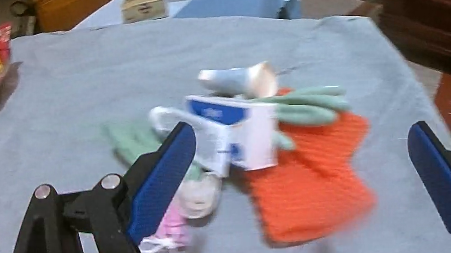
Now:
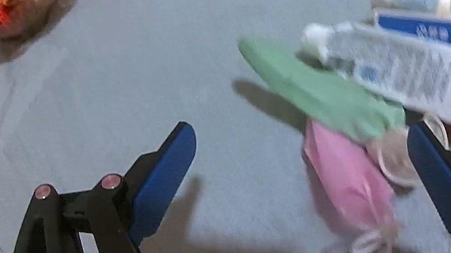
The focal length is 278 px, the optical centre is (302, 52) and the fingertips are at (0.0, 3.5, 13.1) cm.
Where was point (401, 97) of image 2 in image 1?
[199, 159]
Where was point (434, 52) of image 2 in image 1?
[209, 128]
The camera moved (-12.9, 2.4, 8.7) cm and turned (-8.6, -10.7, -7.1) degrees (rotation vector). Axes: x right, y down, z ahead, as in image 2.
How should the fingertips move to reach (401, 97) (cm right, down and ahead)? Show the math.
Match in image 1: (199, 159)
Lens distortion: too large to triangulate
Estimated depth ≈ 17.6 cm
Right of the camera ≈ 6.6 cm
Down from the camera ≈ 3.1 cm
From the fingertips = (right, down, depth) − fingertips = (6.6, 3.1, 17.6) − (0.0, 3.5, 13.1) = (6.6, -0.4, 4.5) cm
Is that point where the fingertips would close? no
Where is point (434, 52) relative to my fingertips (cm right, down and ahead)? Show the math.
Match in image 1: (209, 128)
Lens distortion: too large to triangulate
Estimated depth ≈ 16.6 cm
Right of the camera ≈ 8.5 cm
Down from the camera ≈ 0.0 cm
From the fingertips = (right, down, depth) − fingertips = (8.5, 0.0, 16.6) − (0.0, 3.5, 13.1) = (8.5, -3.5, 3.5) cm
Is that point where the fingertips would close? no
